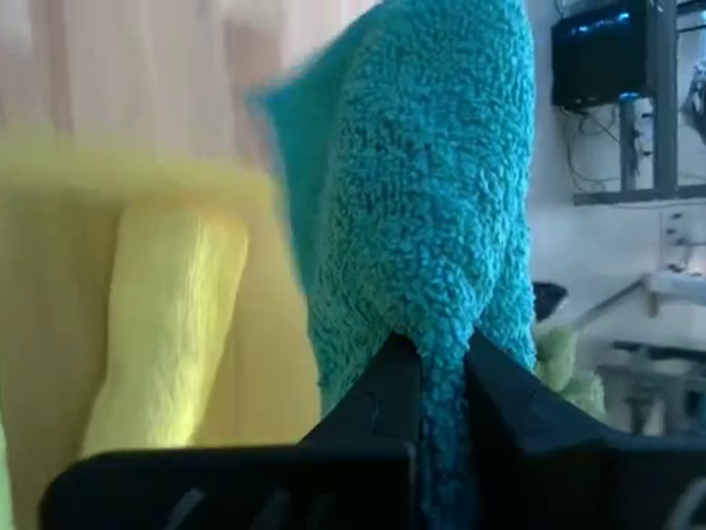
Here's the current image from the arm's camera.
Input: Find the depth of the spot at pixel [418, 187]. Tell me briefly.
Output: Maybe 9.9 centimetres.
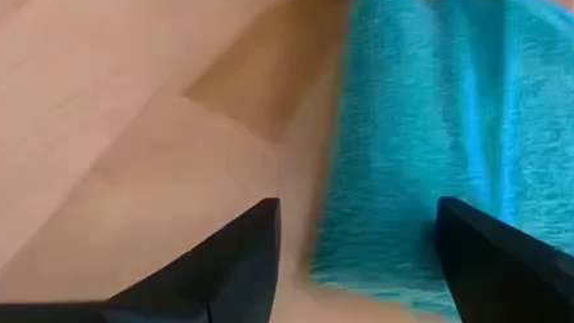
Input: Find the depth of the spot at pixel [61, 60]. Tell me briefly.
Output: Maybe 11.5 centimetres.
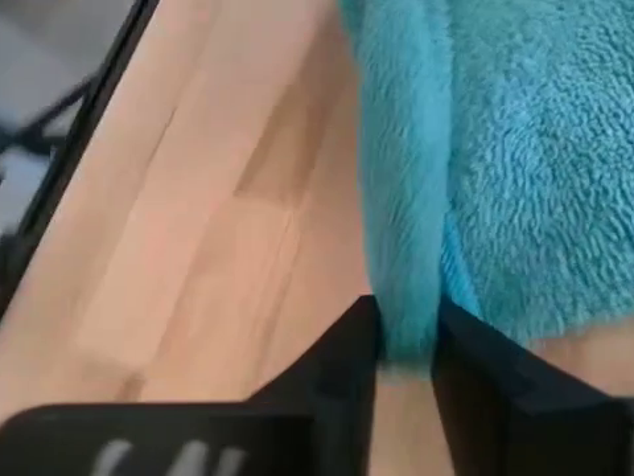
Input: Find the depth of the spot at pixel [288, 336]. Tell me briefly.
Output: Maybe 13.2 centimetres.
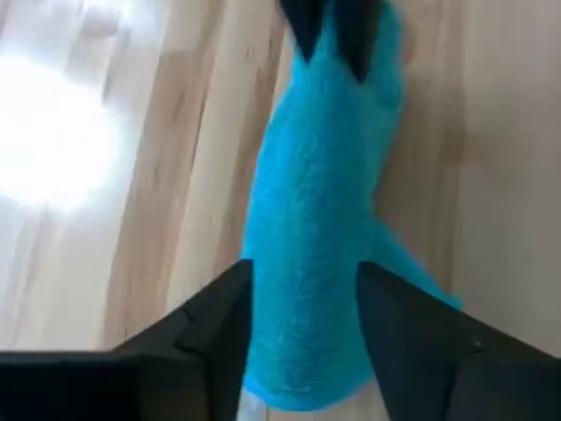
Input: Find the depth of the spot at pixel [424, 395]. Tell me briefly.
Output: Maybe 6.9 centimetres.
